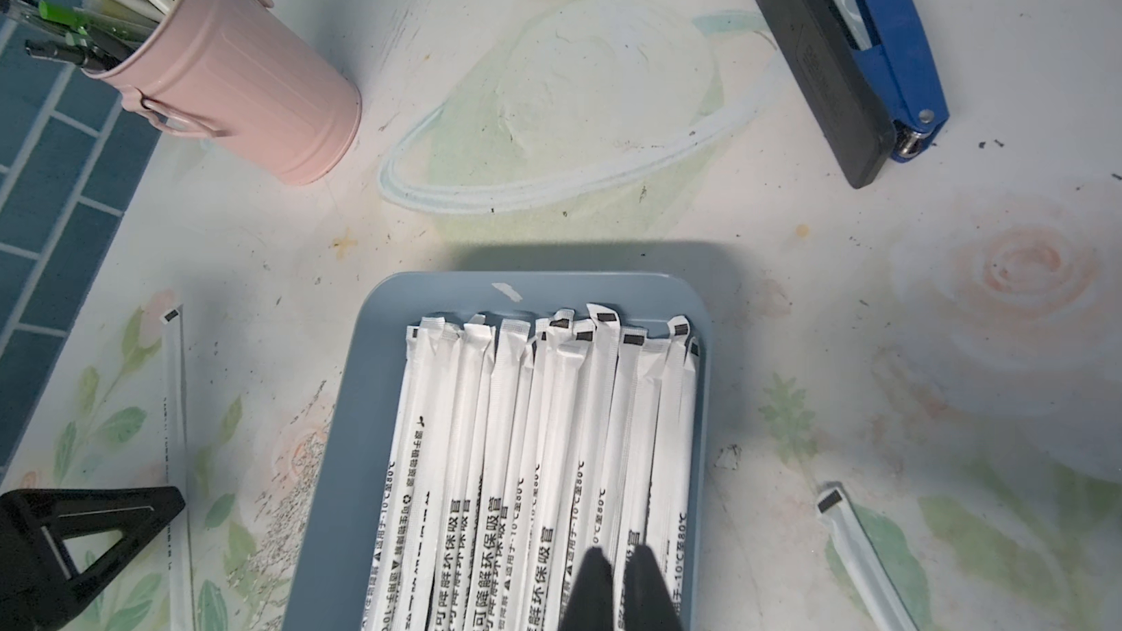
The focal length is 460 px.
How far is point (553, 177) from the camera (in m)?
0.28
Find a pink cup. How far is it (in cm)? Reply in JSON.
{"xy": [223, 72], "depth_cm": 27.5}
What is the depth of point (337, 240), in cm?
33.4
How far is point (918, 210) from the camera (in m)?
0.21
